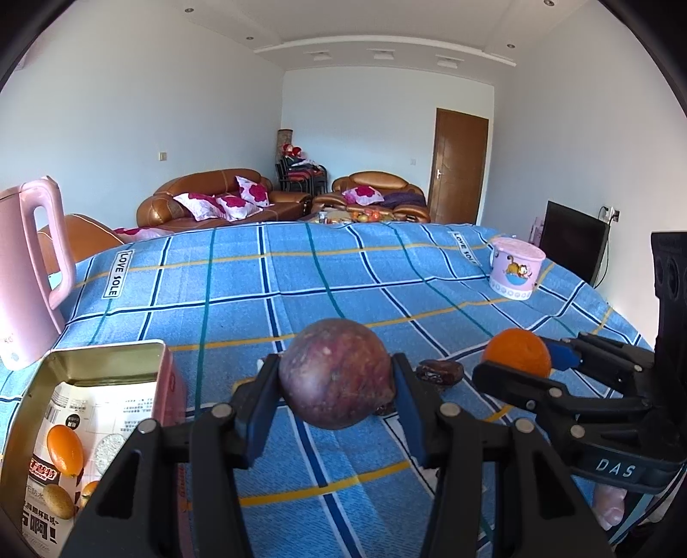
The depth of the surface at <402, 100> is 10.8ft.
The range from the camera to the surface at <251, 307> is 1.0ft.
The image puts the surface at <290, 191> at a depth of 12.3ft.
In this image, the depth of the surface at <449, 381> is roughly 0.6ft.
